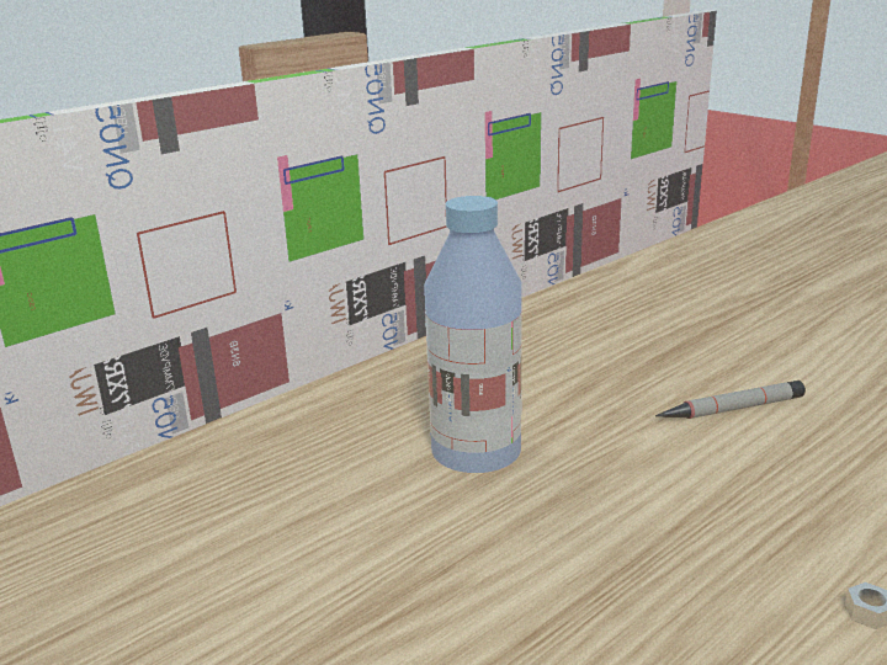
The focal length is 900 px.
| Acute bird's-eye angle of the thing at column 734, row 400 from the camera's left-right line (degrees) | 17 |
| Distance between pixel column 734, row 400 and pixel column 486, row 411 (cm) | 18.7 |
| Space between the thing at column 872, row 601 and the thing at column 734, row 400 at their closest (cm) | 17.9 |
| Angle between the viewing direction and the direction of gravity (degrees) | 65 |
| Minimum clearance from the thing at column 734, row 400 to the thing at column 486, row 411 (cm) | 9.5 |
